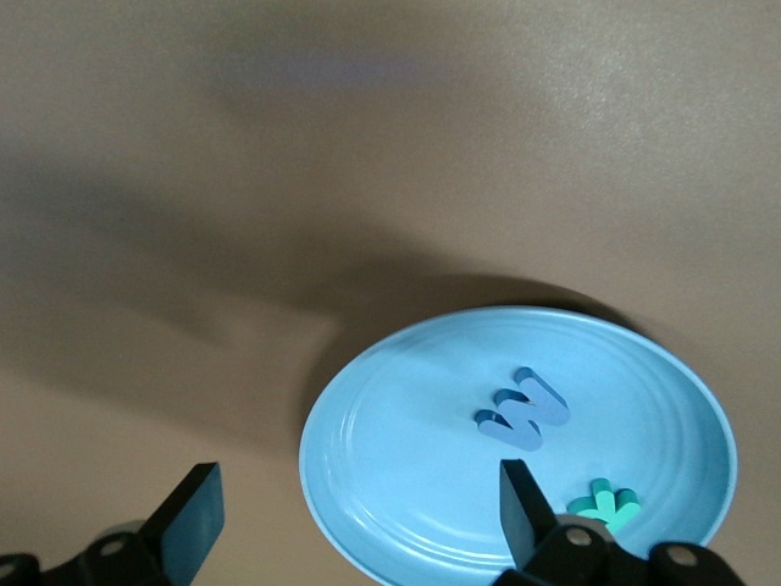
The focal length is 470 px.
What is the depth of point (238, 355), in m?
0.233
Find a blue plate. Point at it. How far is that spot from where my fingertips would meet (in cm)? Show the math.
Where the fingertips would meet: pixel (362, 467), depth ~ 16.4 cm
Blue plate: pixel (399, 469), depth ~ 24.9 cm
Forward = object depth - fingertip depth = 24.9 - 16.4 = 8.5 cm
Right of the fingertips ~ 1.4 cm
Down from the fingertips ~ 3.2 cm
Total distance = sqrt(forward**2 + right**2 + down**2) = sqrt(8.5**2 + 1.4**2 + 3.2**2) = 9.2 cm
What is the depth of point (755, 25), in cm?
15.1
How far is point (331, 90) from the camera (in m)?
0.174
